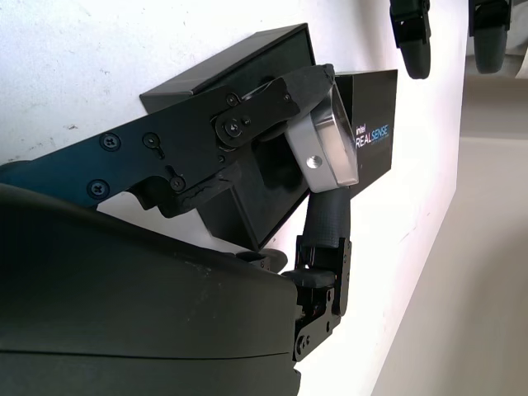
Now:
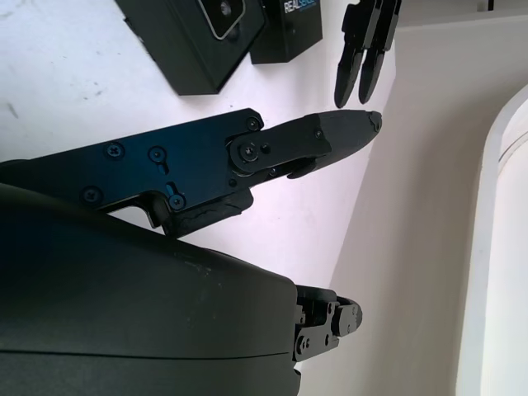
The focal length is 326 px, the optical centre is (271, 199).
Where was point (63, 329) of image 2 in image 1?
on the gripper
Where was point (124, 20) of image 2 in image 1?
hidden
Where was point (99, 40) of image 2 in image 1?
hidden
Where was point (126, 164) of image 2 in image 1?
on the gripper
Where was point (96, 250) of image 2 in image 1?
on the gripper
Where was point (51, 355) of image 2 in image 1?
on the gripper
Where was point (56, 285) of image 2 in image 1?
on the gripper
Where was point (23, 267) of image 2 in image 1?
on the gripper
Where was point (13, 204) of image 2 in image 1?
on the gripper
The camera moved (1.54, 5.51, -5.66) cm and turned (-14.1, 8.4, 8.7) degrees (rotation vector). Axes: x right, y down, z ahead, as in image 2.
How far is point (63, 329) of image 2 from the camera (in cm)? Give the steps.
Match in image 1: it moves with the camera, so can't triangulate
Depth ≈ 4.9 cm
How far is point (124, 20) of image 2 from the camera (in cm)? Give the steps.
Match in image 1: hidden, so can't triangulate
Depth ≈ 18.0 cm
